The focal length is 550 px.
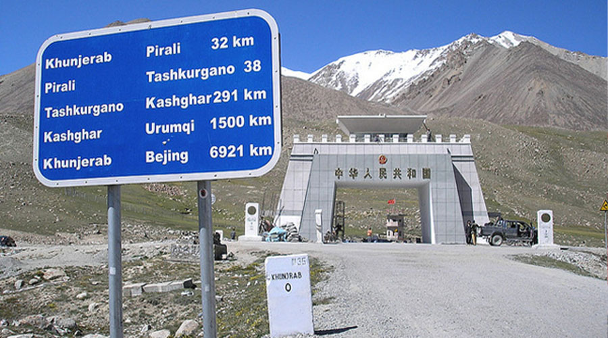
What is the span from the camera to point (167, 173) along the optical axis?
454 centimetres

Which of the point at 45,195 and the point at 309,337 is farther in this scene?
the point at 45,195

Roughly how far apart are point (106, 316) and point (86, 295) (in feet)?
6.81

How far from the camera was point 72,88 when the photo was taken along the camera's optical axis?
484 centimetres

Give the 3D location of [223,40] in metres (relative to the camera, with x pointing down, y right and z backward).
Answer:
(-1.05, -0.66, -4.52)

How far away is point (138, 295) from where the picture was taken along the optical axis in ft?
51.3

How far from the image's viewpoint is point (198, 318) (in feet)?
42.1

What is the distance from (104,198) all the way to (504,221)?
115 ft

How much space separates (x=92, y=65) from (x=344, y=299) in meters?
7.23

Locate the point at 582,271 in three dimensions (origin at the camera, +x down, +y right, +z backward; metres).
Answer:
(3.55, 9.66, -19.23)

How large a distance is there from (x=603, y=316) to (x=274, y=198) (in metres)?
53.9

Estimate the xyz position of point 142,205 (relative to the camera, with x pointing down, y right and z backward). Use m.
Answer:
(3.45, -15.43, -52.91)

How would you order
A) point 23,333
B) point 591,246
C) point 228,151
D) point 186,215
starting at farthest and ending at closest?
point 186,215 → point 591,246 → point 23,333 → point 228,151

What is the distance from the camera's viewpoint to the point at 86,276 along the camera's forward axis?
19500mm

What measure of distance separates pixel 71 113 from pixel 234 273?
14.0 m

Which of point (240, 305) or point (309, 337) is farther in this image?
point (240, 305)

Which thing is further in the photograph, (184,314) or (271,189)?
(271,189)

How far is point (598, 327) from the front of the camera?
7.81m

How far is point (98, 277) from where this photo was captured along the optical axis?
19375 millimetres

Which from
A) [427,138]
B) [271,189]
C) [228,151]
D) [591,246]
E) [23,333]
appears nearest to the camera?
[228,151]

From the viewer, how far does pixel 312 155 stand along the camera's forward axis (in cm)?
3262

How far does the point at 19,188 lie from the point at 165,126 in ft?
159

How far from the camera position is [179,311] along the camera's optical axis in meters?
13.9
